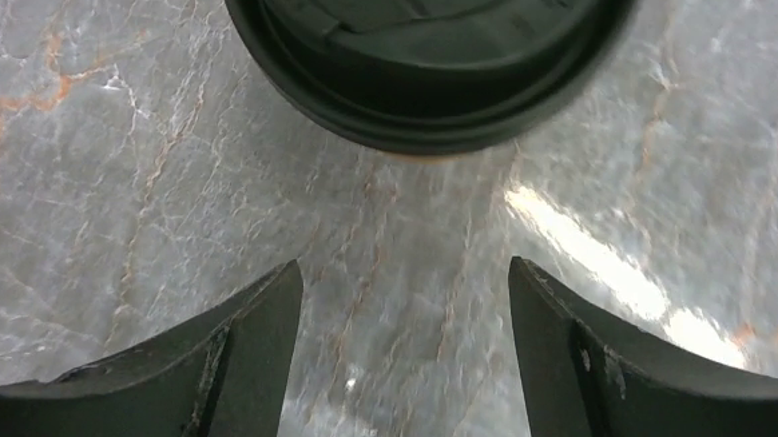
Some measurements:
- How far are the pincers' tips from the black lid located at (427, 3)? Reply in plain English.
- Straight-line range from the fingertips to the black lid located at (427, 3): 3 in.
